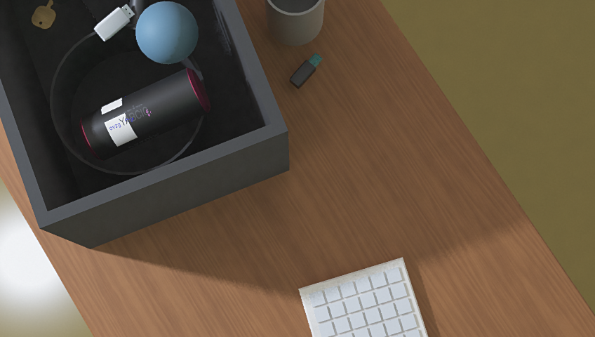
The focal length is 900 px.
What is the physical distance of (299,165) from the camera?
1109mm

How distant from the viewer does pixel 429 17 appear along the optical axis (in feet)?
6.498

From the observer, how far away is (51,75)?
112.6 centimetres

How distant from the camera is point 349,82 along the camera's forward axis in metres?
1.128

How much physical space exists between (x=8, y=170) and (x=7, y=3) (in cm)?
20.7

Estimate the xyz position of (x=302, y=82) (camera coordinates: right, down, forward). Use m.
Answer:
(0.006, -0.106, 1.114)

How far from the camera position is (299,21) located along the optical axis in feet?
3.441

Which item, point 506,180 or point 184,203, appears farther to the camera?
point 506,180

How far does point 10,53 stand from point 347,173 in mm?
417

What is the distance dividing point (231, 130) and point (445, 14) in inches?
39.47

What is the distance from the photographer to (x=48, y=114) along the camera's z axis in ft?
3.593

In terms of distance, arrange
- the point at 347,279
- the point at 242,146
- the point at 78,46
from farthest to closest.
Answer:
the point at 347,279 → the point at 78,46 → the point at 242,146

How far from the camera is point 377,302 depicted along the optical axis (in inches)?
41.95

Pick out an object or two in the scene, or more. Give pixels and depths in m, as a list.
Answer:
- plug (114, 22): 0.988 m
- ball (167, 32): 0.935 m

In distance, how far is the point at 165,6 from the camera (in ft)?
3.099

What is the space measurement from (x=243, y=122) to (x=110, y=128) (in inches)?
8.37

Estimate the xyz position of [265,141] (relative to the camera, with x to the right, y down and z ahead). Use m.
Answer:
(-0.032, -0.027, 0.898)

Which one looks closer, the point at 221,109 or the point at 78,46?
the point at 78,46
